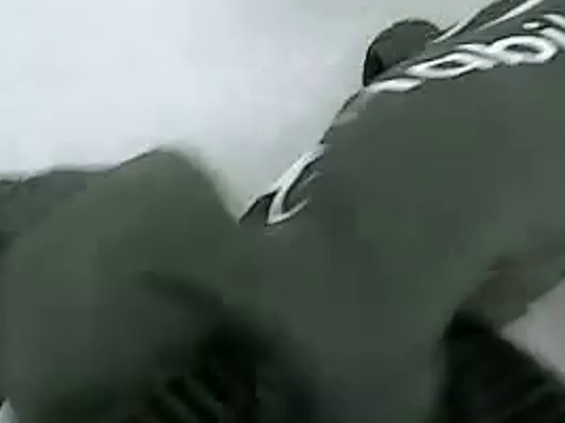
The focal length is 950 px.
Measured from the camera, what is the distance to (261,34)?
0.949ft

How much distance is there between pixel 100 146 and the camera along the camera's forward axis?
0.993ft

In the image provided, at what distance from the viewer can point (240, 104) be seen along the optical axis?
0.292 metres

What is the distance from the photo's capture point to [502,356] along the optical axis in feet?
0.386

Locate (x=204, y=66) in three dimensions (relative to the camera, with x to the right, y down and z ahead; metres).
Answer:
(-0.024, -0.044, 0.294)

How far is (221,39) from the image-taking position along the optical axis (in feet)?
0.959

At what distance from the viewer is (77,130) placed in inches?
11.99

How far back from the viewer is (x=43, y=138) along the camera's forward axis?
1.008ft

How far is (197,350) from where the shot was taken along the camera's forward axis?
120 millimetres

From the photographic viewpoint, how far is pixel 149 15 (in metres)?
0.297
